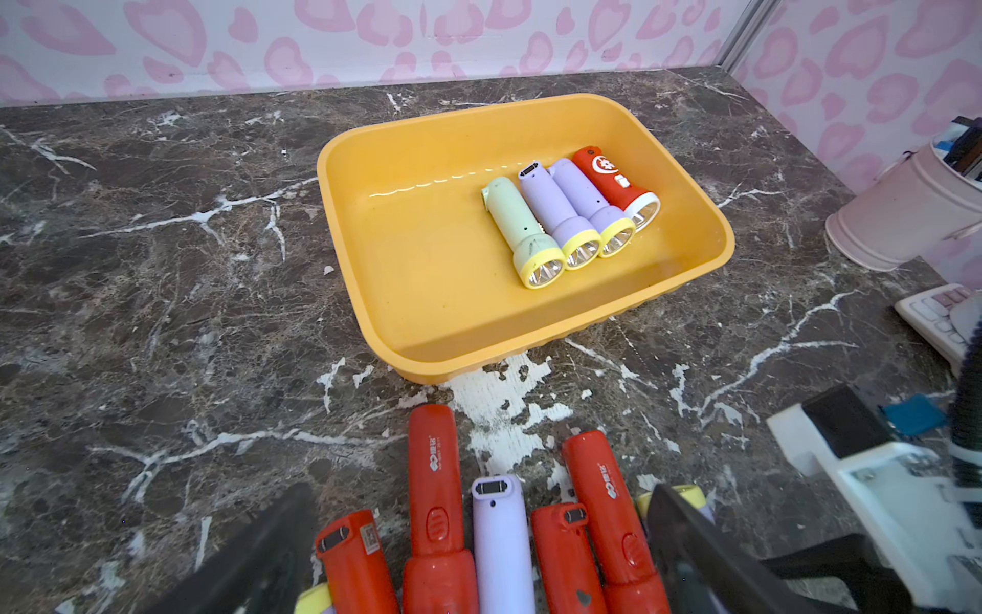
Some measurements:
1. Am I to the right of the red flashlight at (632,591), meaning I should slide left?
no
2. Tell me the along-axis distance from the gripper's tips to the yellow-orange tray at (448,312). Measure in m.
approx. 0.226 m
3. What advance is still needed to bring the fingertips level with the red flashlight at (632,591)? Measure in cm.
approx. 5.2 cm
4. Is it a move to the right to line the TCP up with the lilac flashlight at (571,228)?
yes
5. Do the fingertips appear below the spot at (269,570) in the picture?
no
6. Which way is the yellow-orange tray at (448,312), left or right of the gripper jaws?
left
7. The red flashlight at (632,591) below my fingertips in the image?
yes
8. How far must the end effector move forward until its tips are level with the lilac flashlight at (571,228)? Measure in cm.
approx. 27.1 cm
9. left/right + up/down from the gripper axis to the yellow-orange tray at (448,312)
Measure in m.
left 0.031 m and down 0.066 m
